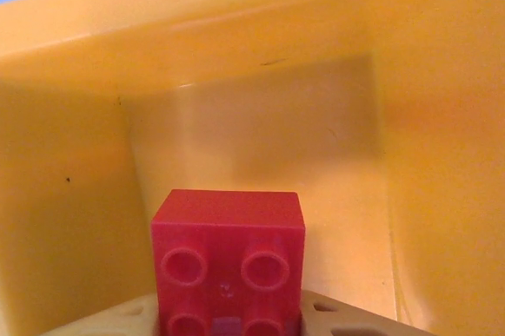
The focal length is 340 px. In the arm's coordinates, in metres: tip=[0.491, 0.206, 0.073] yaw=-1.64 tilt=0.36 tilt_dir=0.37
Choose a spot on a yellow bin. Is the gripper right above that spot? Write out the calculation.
Yellow bin: pixel (347, 90)
Going straight down, the gripper lands at: (228, 311)
Error right in the picture ~ 0.037 m
Error up in the picture ~ 0.064 m
Picture right, in the arm's axes = (cos(yaw), sin(yaw)) = (cos(-1.64), sin(-1.64)) = (-0.069, -0.998)
Picture up, in the arm's axes = (-sin(yaw), cos(yaw)) = (0.998, -0.069)
Move = error right * picture right + error up * picture up = 0.037 * (-0.069, -0.998) + 0.064 * (0.998, -0.069) = (0.061, -0.041) m
New position = tip + move = (0.491, 0.206) + (0.061, -0.041) = (0.552, 0.165) m
Length of the move = sqrt(0.061**2 + (-0.041)**2) = 0.073 m
Lined up (within 0.02 m)? 0.073 >= 0.02, so no
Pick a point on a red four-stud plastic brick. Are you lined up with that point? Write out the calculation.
Red four-stud plastic brick: pixel (229, 247)
Going straight down, the gripper lands at: (228, 311)
Error right in the picture ~ 0.003 m
Error up in the picture ~ 0.025 m
Picture right, in the arm's axes = (cos(yaw), sin(yaw)) = (cos(-1.64), sin(-1.64)) = (-0.069, -0.998)
Picture up, in the arm's axes = (-sin(yaw), cos(yaw)) = (0.998, -0.069)
Move = error right * picture right + error up * picture up = 0.003 * (-0.069, -0.998) + 0.025 * (0.998, -0.069) = (0.025, -0.005) m
New position = tip + move = (0.491, 0.206) + (0.025, -0.005) = (0.516, 0.201) m
Length of the move = sqrt(0.025**2 + (-0.005)**2) = 0.025 m
Lined up (within 0.02 m)? 0.025 >= 0.02, so no
